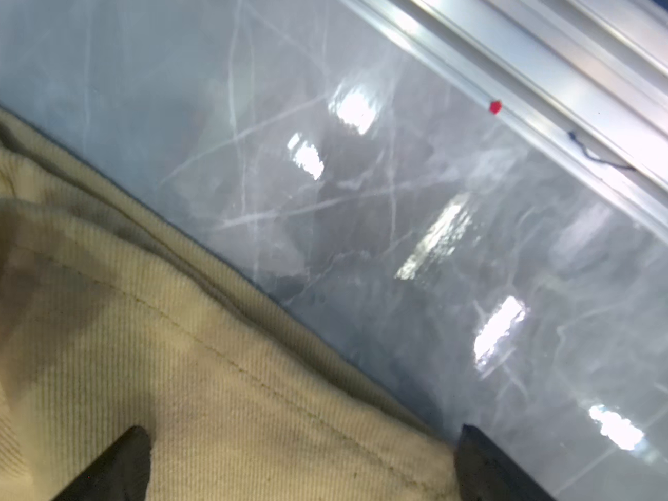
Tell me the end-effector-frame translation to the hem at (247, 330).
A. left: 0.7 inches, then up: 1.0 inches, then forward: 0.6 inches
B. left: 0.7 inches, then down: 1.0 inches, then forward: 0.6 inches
A
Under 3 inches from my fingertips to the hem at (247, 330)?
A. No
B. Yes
B
